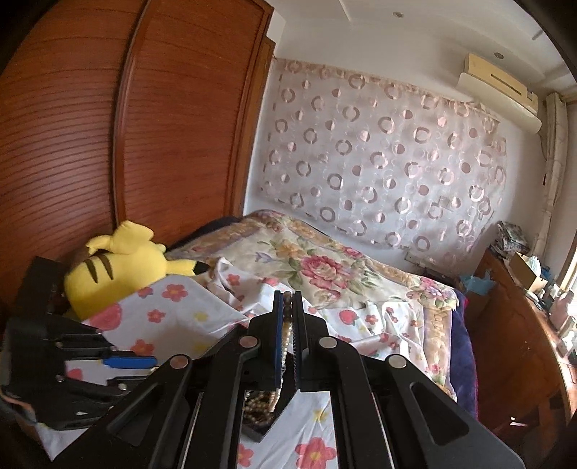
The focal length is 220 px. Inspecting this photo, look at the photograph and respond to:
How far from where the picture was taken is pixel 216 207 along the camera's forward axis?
123.8 centimetres

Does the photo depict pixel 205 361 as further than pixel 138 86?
No

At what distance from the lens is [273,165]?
211.7cm

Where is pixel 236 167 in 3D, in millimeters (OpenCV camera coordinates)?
(-303, -444, 1234)

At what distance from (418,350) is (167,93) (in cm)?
136.2

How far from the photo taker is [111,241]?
527 millimetres

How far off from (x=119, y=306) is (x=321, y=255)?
1017 millimetres

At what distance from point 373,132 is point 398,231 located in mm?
893

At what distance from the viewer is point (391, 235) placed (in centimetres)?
185.3

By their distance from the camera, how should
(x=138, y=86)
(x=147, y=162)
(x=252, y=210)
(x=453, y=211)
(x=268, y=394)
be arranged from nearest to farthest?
(x=268, y=394)
(x=138, y=86)
(x=147, y=162)
(x=453, y=211)
(x=252, y=210)

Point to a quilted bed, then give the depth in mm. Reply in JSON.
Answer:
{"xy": [325, 266], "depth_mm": 1124}

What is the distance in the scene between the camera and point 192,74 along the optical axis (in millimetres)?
676

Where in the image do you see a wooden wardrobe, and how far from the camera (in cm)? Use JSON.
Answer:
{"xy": [162, 118], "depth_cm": 67.9}

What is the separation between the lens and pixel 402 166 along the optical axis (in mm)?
1600

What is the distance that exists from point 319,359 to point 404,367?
0.105ft

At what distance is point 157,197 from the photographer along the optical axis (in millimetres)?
831

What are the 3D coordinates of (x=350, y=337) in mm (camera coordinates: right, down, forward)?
(220, 330, 709)

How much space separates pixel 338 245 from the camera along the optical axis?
135.2 cm

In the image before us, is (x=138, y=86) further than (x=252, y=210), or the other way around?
(x=252, y=210)

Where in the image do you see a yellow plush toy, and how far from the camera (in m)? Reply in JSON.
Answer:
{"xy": [119, 266], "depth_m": 0.547}
